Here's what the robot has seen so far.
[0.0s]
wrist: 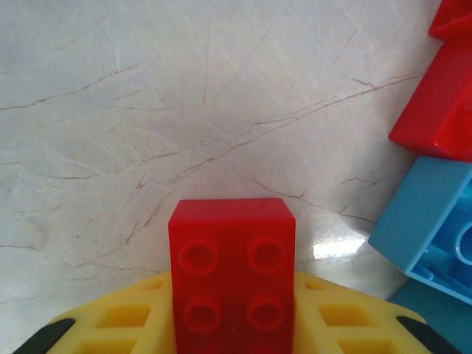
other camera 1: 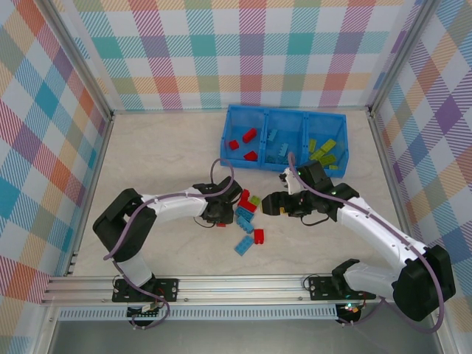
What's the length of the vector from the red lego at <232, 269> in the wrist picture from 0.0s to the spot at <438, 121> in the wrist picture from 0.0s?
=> 6.3 cm
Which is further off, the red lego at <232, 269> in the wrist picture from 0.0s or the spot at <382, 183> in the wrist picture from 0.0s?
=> the spot at <382, 183> in the wrist picture from 0.0s
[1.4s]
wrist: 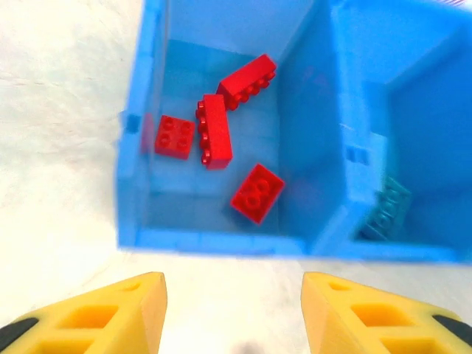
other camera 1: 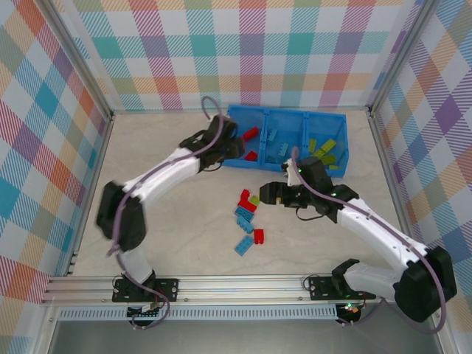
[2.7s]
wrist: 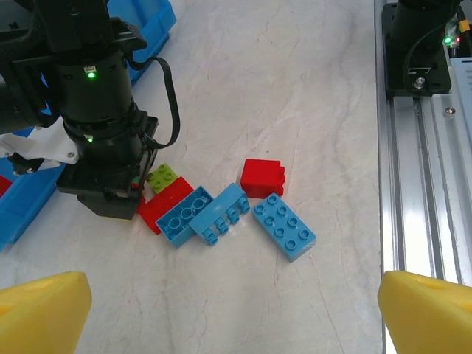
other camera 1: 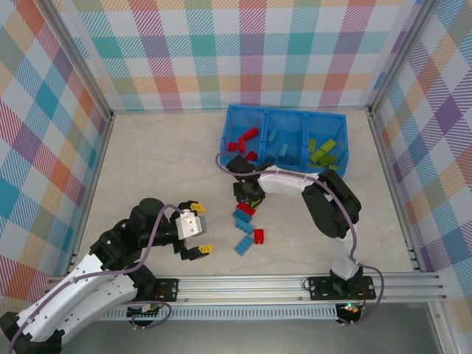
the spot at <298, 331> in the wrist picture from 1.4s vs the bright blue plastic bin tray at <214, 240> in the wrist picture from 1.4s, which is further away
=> the spot at <298, 331> in the wrist picture from 1.4s
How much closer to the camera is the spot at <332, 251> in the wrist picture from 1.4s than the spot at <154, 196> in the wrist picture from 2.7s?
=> 13.0 cm
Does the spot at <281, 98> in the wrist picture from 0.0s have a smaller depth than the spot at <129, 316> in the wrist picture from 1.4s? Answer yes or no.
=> no
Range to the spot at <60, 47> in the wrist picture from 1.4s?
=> 28.0 cm
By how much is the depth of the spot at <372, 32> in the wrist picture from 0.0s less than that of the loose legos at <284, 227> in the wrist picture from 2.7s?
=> 19.6 cm
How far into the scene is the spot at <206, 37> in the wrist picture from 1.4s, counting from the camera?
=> 30.8 cm
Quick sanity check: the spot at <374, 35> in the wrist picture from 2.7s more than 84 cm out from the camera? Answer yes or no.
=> no
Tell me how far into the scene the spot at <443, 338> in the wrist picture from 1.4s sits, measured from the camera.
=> 5.5 cm
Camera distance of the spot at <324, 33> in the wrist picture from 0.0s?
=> 8.2 cm
